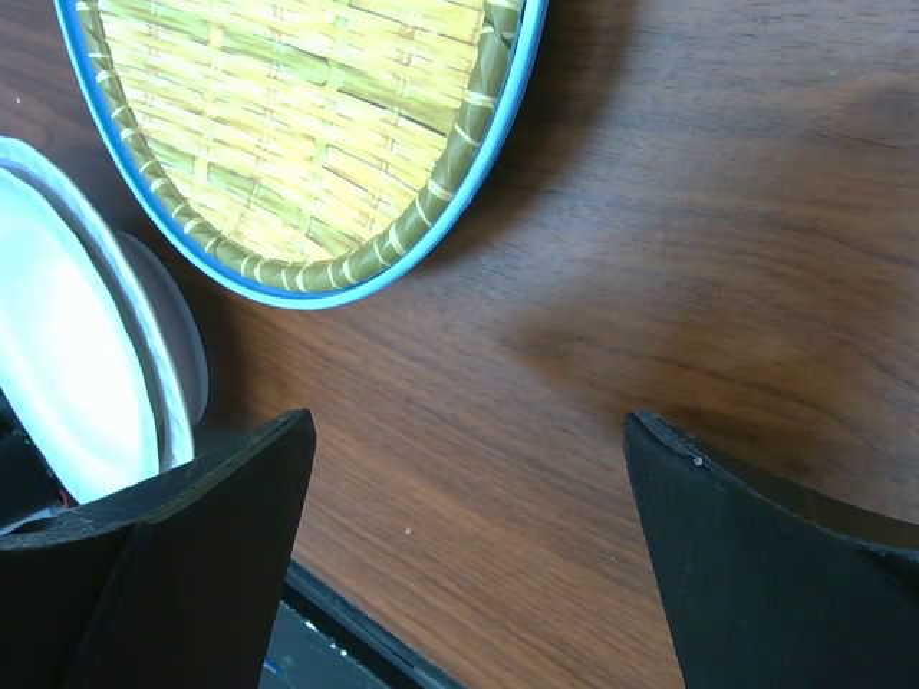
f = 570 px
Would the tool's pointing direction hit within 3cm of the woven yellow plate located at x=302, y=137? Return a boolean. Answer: false
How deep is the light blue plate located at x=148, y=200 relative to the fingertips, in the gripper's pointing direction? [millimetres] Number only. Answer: 100
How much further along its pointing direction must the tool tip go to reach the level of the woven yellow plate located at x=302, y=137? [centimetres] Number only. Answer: 8.6
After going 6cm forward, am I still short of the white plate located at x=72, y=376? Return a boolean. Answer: true
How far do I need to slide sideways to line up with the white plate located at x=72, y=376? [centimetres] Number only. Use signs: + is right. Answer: -21.8
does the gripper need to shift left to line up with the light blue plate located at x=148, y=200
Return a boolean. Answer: true
